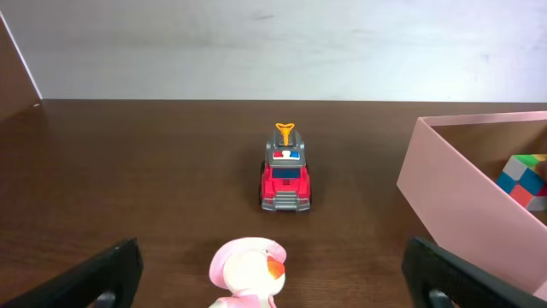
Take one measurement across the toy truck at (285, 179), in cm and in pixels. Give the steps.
Real span ~ 10.7 cm
Edges: (285, 124), (285, 210)
Span in pixels = 210 - 124 = 86 px
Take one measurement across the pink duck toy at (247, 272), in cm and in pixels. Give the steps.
Real span ~ 6.7 cm
Edges: (209, 272), (284, 272)
Span in pixels = 284 - 209 = 75 px
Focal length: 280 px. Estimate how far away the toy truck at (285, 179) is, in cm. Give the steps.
Distance from the camera = focal length * real span / span in pixels = 280 * 10.7 / 86 = 34.8 cm
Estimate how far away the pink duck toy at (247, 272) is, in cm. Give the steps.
Distance from the camera = focal length * real span / span in pixels = 280 * 6.7 / 75 = 25.0 cm
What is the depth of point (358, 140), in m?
0.48
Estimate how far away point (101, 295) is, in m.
0.07
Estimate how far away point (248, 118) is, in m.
0.55
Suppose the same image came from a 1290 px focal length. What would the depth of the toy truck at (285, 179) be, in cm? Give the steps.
Distance from the camera = focal length * real span / span in pixels = 1290 * 10.7 / 86 = 160.5 cm
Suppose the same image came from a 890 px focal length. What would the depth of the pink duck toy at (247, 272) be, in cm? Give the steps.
Distance from the camera = focal length * real span / span in pixels = 890 * 6.7 / 75 = 79.5 cm
